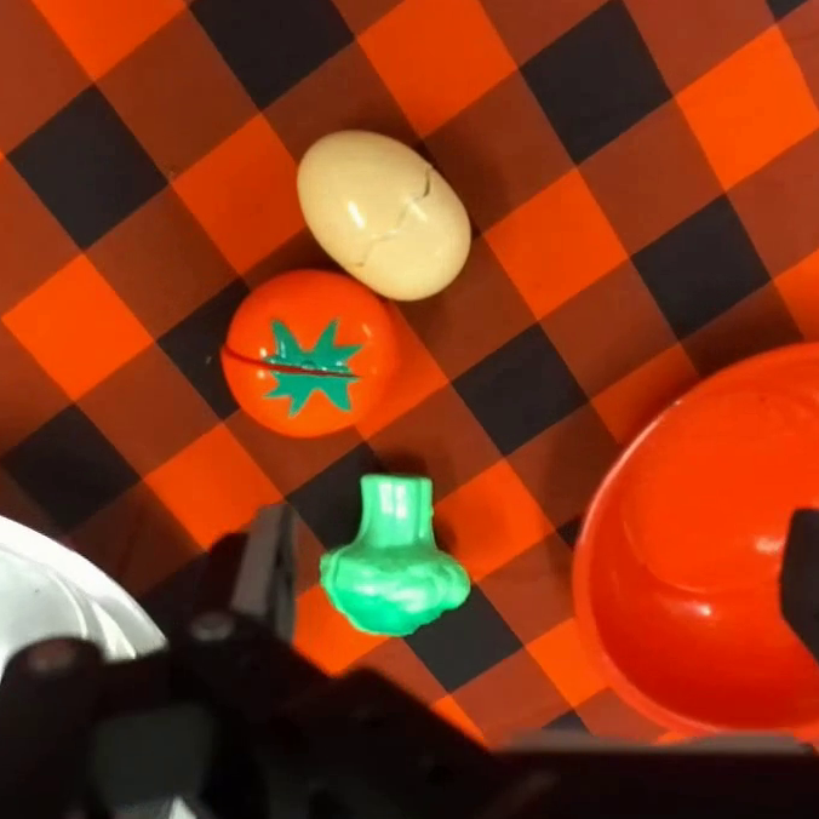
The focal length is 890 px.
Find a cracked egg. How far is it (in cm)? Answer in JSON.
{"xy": [385, 216], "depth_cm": 28.3}
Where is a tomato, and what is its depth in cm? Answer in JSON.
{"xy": [314, 351], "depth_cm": 28.9}
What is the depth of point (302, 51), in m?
0.30
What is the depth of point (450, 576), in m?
0.32
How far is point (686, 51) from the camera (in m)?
0.30
